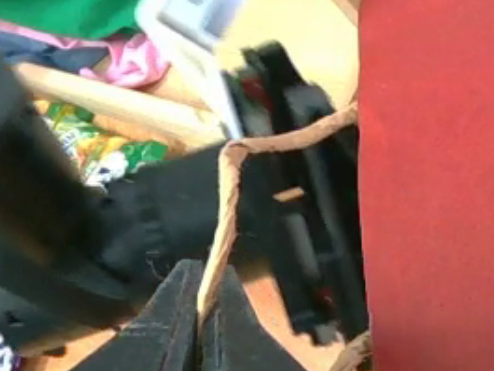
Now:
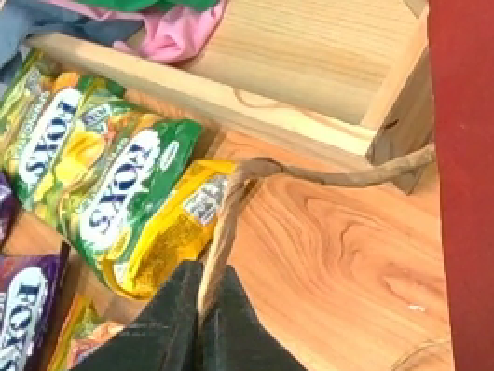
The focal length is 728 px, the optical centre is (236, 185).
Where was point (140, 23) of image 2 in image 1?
[105, 50]
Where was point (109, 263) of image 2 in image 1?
hidden
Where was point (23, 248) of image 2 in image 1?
hidden
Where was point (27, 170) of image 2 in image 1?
hidden
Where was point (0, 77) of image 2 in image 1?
out of view
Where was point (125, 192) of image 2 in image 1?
hidden
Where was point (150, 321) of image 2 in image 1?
on the gripper
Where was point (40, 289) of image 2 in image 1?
hidden
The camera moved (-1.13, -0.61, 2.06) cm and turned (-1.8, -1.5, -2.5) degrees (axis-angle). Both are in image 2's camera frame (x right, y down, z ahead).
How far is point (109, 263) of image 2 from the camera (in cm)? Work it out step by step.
Same point in image 1: hidden, so can't triangulate
Depth by eye ≈ 52.8 cm
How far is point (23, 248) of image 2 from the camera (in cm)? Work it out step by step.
Same point in image 1: hidden, so can't triangulate
Depth by eye ≈ 65.7 cm
